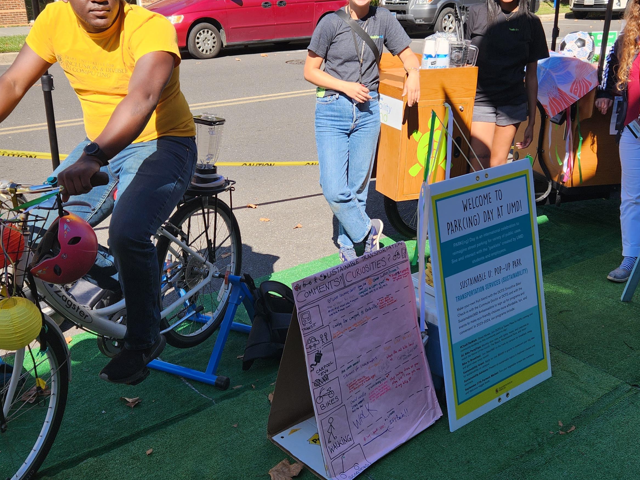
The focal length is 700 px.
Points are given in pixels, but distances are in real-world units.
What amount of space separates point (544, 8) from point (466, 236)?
26.4 m

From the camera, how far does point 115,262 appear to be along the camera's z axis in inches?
120

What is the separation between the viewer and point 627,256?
4829mm

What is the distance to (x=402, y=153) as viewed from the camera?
4.85m

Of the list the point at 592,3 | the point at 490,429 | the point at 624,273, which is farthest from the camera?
the point at 592,3

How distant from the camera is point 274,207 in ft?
21.0

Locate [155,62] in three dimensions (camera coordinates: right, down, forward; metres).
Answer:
(-0.68, -0.74, 2.90)

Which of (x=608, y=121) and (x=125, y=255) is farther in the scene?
(x=608, y=121)

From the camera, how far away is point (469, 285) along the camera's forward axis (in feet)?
10.6

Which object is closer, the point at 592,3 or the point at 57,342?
the point at 57,342

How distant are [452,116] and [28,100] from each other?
839 centimetres

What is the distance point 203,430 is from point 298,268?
1937 millimetres

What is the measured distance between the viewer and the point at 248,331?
163 inches

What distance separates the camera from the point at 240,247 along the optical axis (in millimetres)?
4263

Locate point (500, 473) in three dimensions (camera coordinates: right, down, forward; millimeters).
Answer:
(768, 994, 3004)

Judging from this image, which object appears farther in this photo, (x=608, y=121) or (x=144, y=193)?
(x=608, y=121)

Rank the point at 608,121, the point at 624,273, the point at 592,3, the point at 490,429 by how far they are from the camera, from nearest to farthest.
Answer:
the point at 490,429 → the point at 624,273 → the point at 608,121 → the point at 592,3

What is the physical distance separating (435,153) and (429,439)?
2301 mm

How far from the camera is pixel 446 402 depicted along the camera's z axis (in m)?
3.28

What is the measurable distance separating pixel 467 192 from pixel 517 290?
0.62m

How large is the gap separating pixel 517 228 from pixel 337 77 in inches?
61.6

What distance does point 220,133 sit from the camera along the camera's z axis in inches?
154

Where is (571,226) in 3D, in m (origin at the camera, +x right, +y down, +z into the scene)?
(2.13, -0.11, 5.92)
